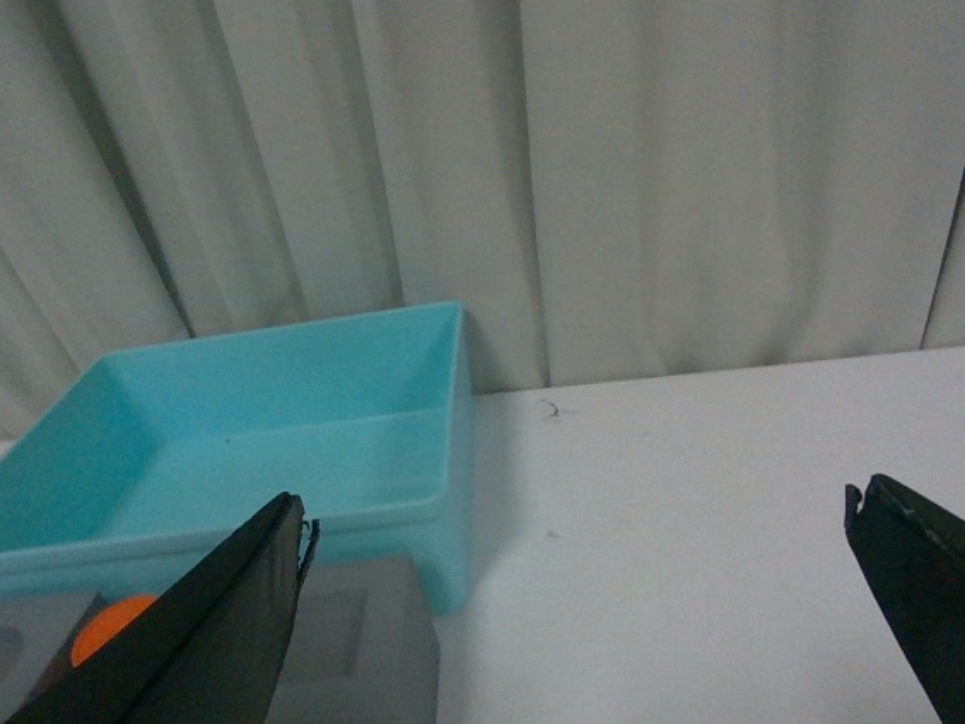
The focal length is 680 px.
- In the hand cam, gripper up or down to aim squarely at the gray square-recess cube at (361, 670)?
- down
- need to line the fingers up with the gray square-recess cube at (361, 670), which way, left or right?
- left
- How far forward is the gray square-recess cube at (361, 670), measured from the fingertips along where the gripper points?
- 0.115 m
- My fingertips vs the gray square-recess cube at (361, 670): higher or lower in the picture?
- higher
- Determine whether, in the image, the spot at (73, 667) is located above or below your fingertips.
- below
